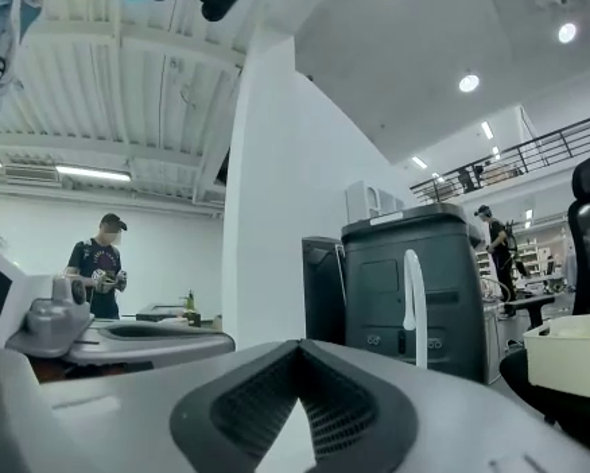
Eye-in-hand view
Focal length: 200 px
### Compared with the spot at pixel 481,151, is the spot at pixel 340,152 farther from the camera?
no

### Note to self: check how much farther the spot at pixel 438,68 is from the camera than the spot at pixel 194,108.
~5.1 ft

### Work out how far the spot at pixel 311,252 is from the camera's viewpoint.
~3.6 ft

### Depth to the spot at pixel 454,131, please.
~15.4 ft

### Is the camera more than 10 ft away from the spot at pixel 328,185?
no

